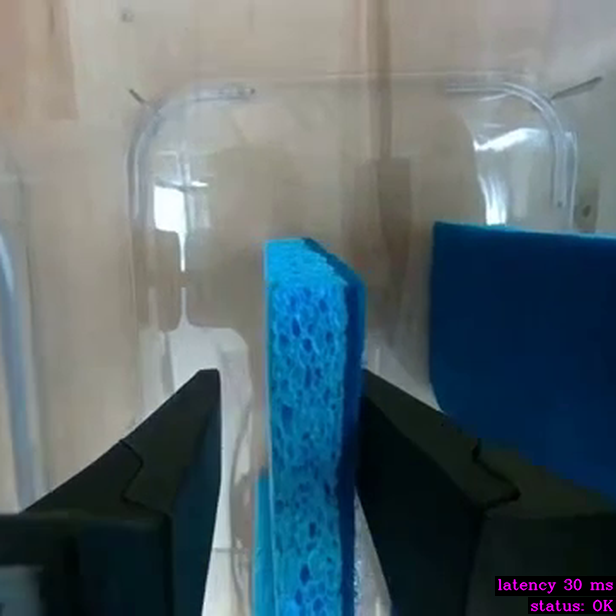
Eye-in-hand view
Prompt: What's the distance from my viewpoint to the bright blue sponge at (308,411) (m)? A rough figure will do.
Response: 0.09 metres.

